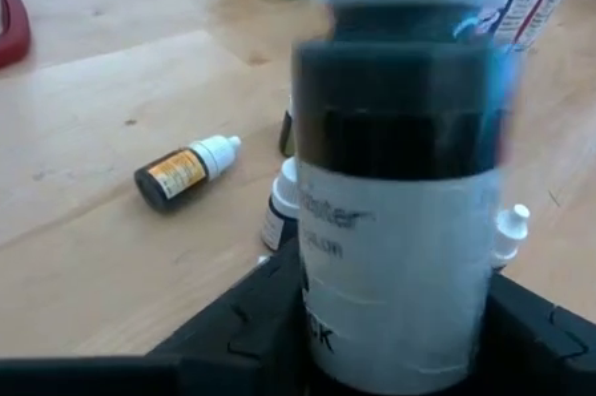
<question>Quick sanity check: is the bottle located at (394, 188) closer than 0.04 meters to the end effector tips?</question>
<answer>No</answer>
